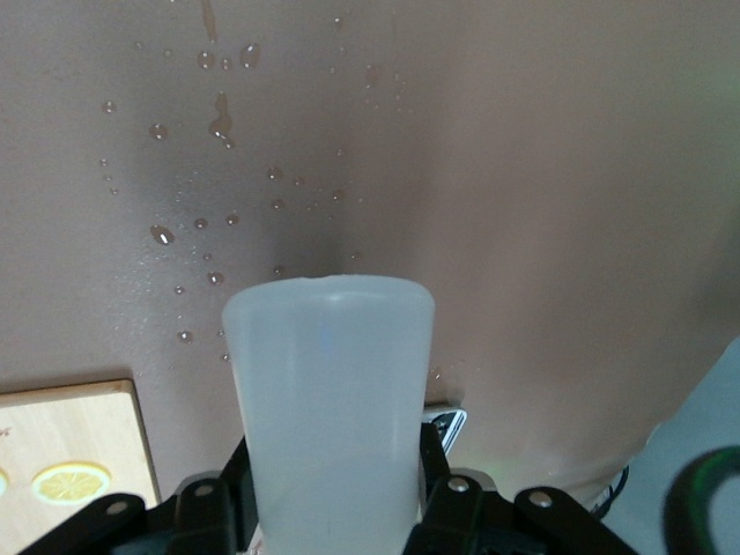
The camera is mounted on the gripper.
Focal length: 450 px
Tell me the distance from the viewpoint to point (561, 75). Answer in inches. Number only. 13.2
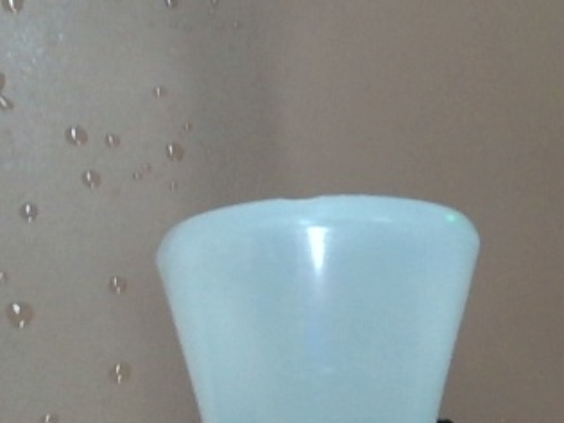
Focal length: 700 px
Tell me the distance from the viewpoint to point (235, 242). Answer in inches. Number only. 4.9
